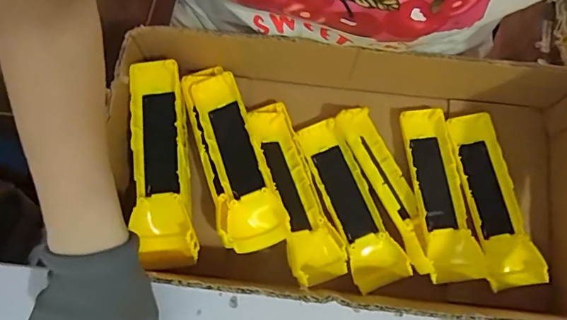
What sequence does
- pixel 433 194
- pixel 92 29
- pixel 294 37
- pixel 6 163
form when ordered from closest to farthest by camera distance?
pixel 92 29 < pixel 294 37 < pixel 433 194 < pixel 6 163

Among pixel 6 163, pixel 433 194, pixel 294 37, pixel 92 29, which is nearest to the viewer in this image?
pixel 92 29

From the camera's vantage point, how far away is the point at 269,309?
386 mm

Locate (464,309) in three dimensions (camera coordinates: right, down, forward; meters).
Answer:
(0.143, 0.118, 0.357)

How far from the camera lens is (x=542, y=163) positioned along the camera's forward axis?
0.45 m

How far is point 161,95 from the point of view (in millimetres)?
407

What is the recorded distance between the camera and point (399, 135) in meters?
0.46

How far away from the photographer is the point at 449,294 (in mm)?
409

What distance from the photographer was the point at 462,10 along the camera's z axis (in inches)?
11.41

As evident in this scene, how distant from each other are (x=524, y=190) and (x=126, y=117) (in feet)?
1.26

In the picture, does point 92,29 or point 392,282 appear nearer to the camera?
point 92,29

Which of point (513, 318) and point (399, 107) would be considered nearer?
point (513, 318)

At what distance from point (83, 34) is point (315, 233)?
24.8 cm

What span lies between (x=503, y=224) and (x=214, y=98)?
298 mm

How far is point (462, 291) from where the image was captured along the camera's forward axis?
0.41 metres

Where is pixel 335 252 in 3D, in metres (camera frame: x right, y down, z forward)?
(0.046, 0.082, 0.402)

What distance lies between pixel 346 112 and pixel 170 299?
227 mm

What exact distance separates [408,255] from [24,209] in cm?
50.1

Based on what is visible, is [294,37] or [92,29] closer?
[92,29]

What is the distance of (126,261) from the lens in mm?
306

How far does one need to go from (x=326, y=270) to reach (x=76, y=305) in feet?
0.67

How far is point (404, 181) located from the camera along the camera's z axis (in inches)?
17.14

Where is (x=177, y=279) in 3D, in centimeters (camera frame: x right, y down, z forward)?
(-8.2, 9.2, 34.8)
